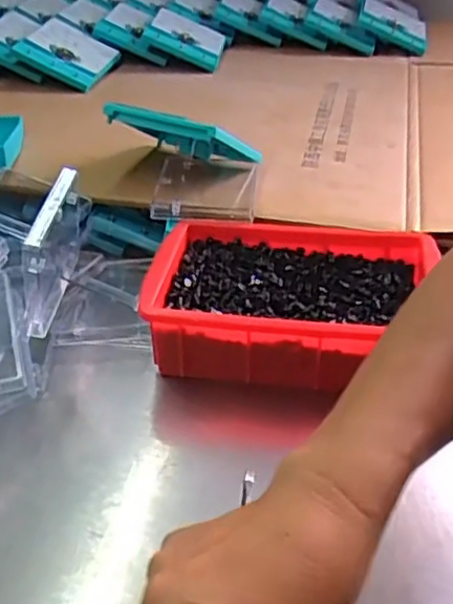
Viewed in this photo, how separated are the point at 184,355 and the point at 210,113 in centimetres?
40.7

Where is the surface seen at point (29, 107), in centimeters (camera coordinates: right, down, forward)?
(-21.3, -20.8, 73.7)

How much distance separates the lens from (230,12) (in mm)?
947

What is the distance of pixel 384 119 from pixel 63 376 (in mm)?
442

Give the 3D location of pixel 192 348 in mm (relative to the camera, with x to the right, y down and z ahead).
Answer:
(-24, 32, 462)

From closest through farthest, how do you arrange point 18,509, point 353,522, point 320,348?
point 353,522 < point 18,509 < point 320,348

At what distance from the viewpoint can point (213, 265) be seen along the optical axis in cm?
52.1

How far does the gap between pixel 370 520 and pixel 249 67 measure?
0.735 metres

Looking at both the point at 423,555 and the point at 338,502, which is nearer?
the point at 338,502

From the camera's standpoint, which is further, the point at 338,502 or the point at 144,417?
the point at 144,417

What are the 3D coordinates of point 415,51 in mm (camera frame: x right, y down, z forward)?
(251, -330, 950)

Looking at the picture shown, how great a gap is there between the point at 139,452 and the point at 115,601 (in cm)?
10.5

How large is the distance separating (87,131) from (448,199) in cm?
36.7

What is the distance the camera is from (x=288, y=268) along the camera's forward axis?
1.714ft

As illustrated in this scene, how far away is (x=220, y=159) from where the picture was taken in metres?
0.622

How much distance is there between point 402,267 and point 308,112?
0.298 metres

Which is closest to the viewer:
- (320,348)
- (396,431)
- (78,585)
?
(396,431)

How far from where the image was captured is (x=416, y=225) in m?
0.552

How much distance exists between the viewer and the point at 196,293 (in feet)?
1.617

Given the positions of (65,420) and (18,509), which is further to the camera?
(65,420)

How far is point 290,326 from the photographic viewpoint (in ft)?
1.422

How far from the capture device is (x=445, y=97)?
0.793 meters

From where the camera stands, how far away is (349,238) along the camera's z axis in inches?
20.95
